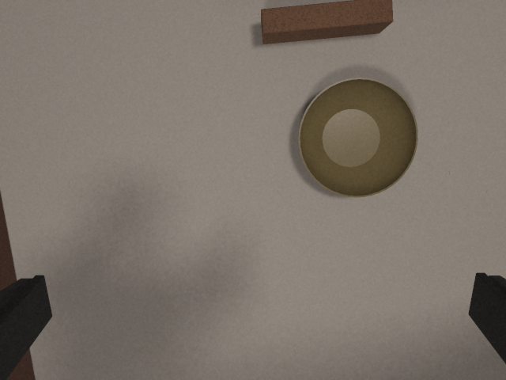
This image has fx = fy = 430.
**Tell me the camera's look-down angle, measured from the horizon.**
83 degrees

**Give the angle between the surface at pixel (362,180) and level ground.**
43 degrees

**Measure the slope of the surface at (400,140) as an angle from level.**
47 degrees

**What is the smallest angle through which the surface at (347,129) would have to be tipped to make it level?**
0 degrees

